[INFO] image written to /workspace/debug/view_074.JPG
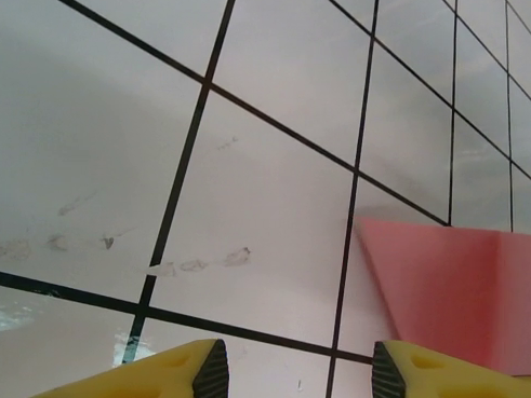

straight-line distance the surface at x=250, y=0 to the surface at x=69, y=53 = 97 mm
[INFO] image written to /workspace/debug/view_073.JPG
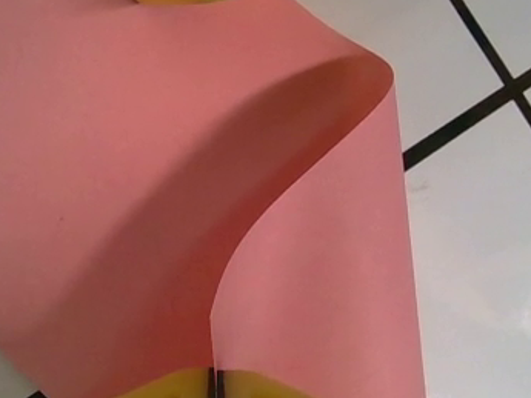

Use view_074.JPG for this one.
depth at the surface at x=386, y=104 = 271 mm
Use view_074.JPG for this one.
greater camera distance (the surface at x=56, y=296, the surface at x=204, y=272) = the surface at x=204, y=272
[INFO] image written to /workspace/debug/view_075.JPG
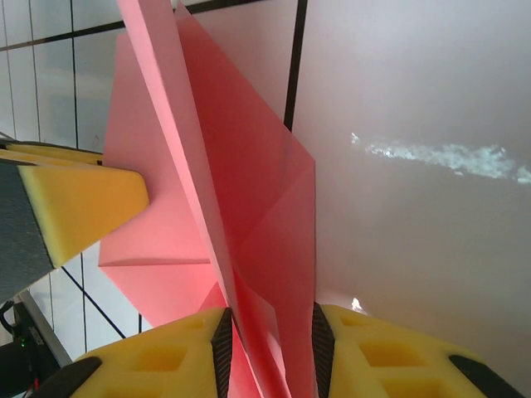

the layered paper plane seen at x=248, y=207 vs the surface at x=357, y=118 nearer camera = the surface at x=357, y=118
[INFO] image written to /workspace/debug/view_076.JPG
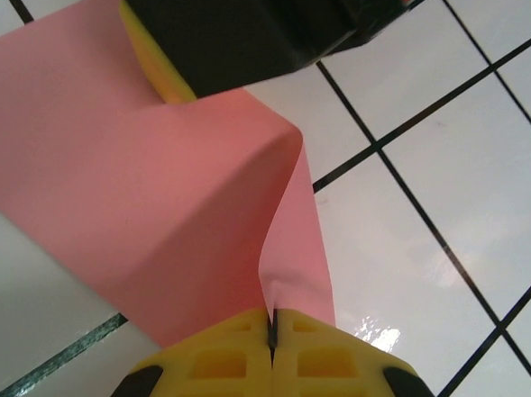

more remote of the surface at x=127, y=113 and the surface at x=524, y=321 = the surface at x=524, y=321
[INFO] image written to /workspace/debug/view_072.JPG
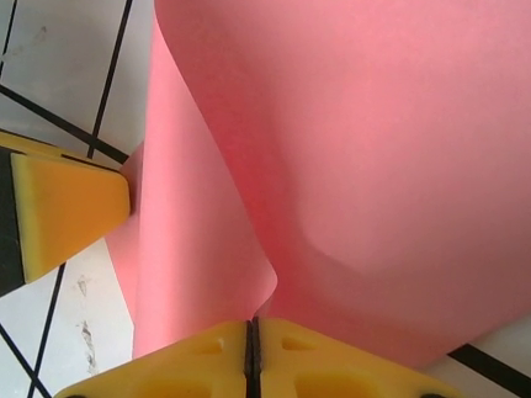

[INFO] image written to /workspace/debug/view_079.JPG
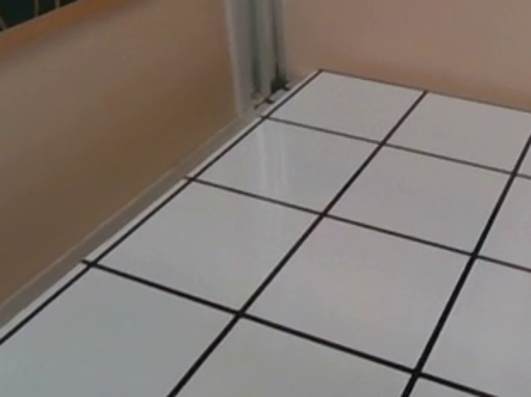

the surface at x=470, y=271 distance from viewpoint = 376 mm
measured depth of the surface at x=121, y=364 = 341 mm
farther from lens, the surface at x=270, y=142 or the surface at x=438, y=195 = the surface at x=270, y=142
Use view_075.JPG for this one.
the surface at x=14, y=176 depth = 102 mm
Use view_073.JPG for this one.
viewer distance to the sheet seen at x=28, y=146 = 112 mm
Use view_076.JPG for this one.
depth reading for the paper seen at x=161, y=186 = 133 mm
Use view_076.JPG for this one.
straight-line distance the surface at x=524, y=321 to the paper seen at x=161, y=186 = 176 mm
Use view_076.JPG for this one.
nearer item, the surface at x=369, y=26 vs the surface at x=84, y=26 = the surface at x=369, y=26
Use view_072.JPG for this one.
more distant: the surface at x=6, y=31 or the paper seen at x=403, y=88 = the surface at x=6, y=31
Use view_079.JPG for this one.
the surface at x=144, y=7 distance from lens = 505 mm
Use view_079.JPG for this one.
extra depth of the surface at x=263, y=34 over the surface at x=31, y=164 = 169 mm
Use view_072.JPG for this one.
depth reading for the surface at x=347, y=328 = 111 mm
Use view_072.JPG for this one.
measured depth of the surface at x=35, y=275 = 130 mm
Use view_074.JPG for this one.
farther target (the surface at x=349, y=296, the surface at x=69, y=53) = the surface at x=349, y=296
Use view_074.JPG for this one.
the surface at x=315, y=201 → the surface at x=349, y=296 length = 52 mm
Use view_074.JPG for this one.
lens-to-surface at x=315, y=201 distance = 216 mm
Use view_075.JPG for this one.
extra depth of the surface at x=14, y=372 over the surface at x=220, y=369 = 307 mm
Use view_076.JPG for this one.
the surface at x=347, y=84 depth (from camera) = 169 mm
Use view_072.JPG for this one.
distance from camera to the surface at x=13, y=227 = 126 mm
